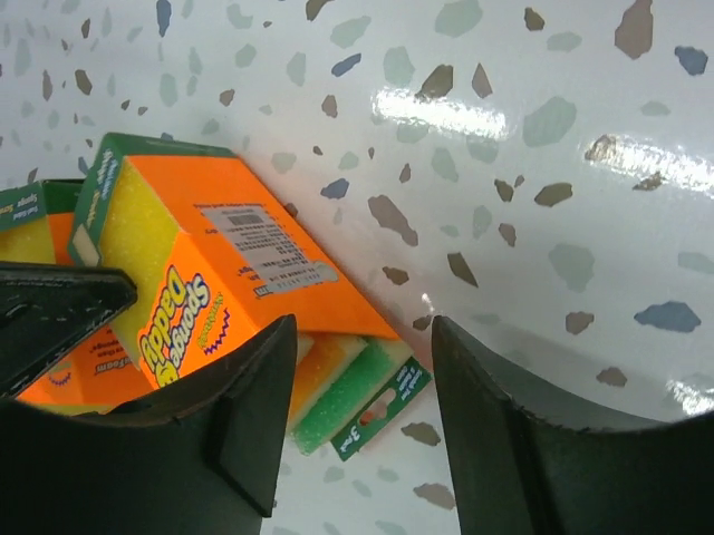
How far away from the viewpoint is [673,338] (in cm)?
15.8

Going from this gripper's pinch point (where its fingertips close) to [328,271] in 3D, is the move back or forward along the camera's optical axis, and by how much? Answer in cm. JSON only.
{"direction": "forward", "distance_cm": 5.2}

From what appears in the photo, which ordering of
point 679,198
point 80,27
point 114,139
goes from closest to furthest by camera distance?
point 679,198
point 114,139
point 80,27

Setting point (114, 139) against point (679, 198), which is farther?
point (114, 139)

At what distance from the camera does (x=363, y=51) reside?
0.653 feet

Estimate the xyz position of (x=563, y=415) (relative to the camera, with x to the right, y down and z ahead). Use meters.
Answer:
(0.030, 0.022, 0.067)

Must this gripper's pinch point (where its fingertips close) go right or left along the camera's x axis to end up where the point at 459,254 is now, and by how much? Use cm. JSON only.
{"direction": "right", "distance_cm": 4.2}

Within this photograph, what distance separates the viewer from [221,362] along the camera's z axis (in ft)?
0.330

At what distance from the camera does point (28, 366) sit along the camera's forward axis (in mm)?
164

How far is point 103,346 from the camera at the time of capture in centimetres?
22.5

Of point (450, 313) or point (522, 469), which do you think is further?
point (450, 313)

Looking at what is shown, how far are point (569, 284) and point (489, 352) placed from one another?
8.2 cm

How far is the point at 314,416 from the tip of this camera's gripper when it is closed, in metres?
0.059

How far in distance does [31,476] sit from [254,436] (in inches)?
2.49

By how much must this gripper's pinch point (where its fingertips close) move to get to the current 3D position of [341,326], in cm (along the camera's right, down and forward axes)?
(-0.8, 0.3, 2.7)

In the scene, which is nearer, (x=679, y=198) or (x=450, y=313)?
(x=679, y=198)

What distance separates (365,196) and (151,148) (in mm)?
96

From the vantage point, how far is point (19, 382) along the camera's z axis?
163 millimetres

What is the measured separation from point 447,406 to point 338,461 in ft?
0.429

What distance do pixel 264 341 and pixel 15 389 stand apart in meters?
0.117

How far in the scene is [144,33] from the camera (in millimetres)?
260

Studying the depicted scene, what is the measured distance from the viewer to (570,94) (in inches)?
6.44

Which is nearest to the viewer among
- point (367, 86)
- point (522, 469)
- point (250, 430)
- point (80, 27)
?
point (522, 469)

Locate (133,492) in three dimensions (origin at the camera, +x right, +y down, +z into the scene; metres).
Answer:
(-0.029, 0.027, 0.054)

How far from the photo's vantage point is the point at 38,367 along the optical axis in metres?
0.166

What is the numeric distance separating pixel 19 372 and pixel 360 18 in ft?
0.664

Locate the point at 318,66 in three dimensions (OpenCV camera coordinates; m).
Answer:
(-0.023, -0.100, 0.210)
